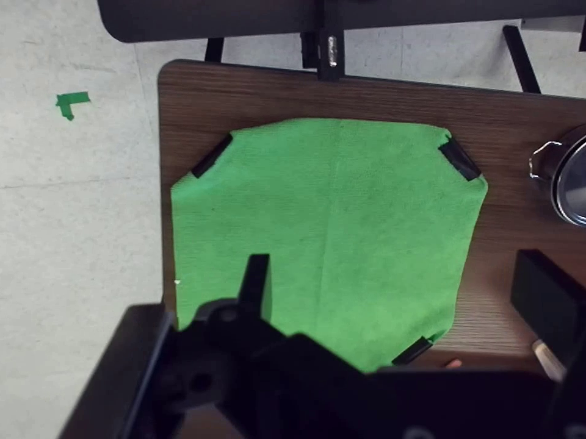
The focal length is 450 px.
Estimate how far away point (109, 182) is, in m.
1.20
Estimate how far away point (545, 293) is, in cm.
13.9
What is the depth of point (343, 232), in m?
0.46
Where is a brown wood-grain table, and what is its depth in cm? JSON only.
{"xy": [508, 122], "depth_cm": 42.2}
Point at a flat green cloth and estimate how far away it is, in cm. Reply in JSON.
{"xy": [328, 232], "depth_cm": 45.6}
